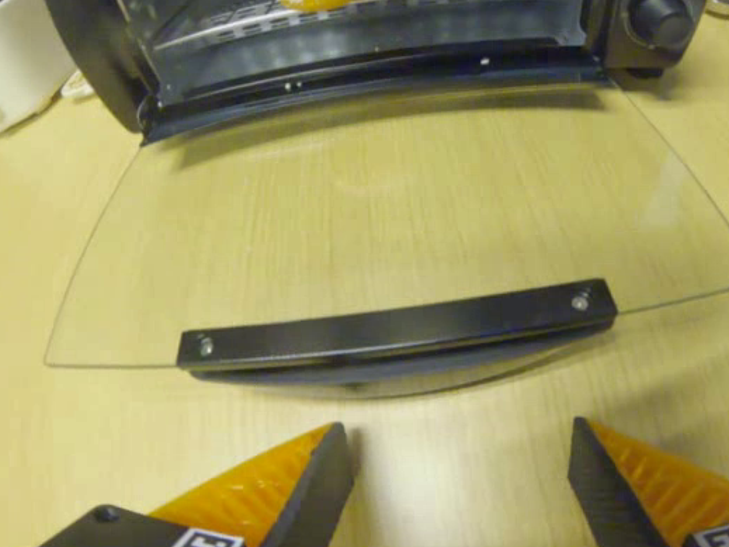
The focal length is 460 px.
Q: Answer this for the image: pixel <386, 430> closer to the camera than pixel <563, 85>?
A: Yes
Q: Answer this for the image: pixel <703, 176> closer to the camera than pixel <694, 346>?
A: No
Q: Answer this for the image: pixel <415, 172> closer to the camera than pixel <308, 394>?
A: No
Q: Distance of pixel <117, 395> from the lens in centimetres?
A: Approx. 18.3 cm
Q: Say how far pixel <386, 430> is from pixel <694, 346>. I need it in centimetres.
A: Approx. 12.2 cm
Q: How far from pixel <415, 172> is pixel <308, 394> in centimetres?
A: Approx. 12.7 cm
Q: How far from pixel <563, 85> is pixel <703, 176> in centimetres?
A: Approx. 9.5 cm
